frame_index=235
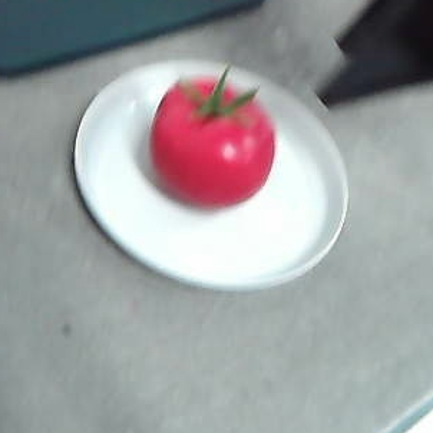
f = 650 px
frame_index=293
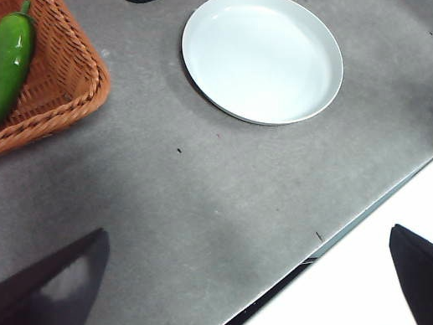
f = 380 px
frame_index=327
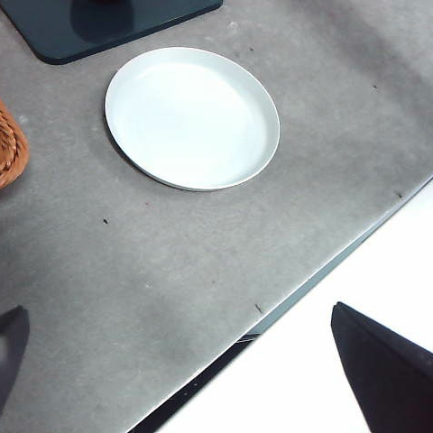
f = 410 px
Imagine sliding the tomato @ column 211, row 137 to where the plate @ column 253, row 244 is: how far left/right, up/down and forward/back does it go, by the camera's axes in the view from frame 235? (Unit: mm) 28 mm right, 60 mm down and 42 mm forward
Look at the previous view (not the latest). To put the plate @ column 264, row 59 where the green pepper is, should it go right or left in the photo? left
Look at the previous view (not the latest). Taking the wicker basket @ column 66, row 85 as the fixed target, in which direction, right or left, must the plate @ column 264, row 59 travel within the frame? left
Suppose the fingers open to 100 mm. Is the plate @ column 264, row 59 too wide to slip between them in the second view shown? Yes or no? yes
